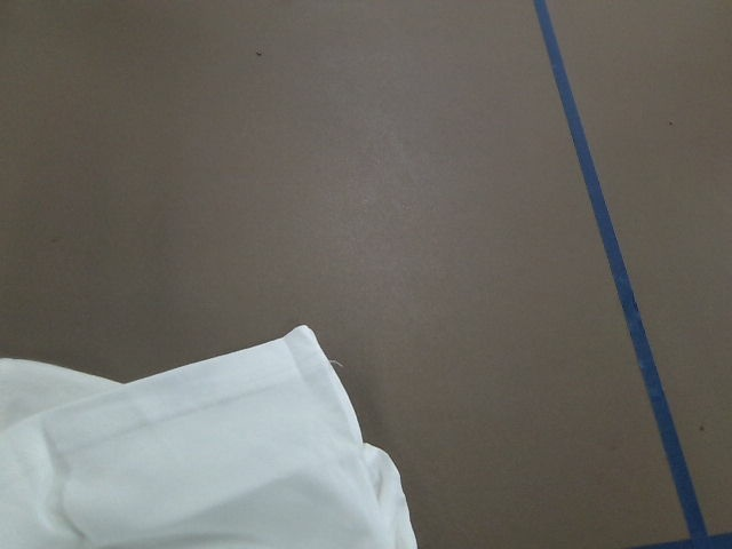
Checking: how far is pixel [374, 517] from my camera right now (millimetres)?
233 mm.
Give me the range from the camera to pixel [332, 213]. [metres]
0.315 m.
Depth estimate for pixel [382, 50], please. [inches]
14.7 in.
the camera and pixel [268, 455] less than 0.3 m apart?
Yep.
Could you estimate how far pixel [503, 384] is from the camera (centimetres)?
28.7 cm.
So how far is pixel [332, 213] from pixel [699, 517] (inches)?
10.1 in.
